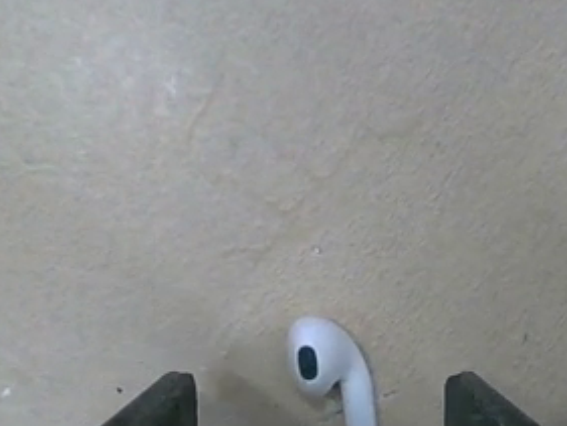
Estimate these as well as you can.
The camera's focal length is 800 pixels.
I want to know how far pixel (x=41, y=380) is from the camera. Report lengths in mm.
Its depth is about 165 mm.
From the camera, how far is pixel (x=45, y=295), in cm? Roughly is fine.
Pixel (x=45, y=295) sits about 17 cm away.
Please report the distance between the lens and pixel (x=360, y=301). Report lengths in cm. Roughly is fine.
It's 16 cm away.
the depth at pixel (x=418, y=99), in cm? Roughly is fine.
Depth: 16 cm.
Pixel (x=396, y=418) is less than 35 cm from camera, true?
yes
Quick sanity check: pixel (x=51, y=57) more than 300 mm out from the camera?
no
